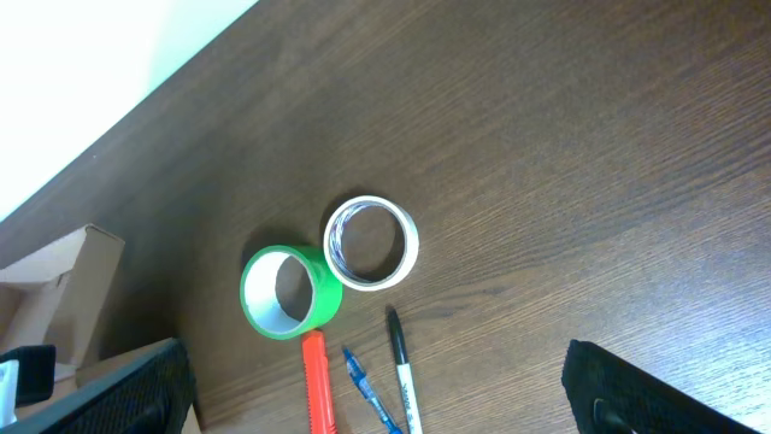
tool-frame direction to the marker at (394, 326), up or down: down
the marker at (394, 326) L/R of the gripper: right
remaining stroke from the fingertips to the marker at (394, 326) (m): 0.226
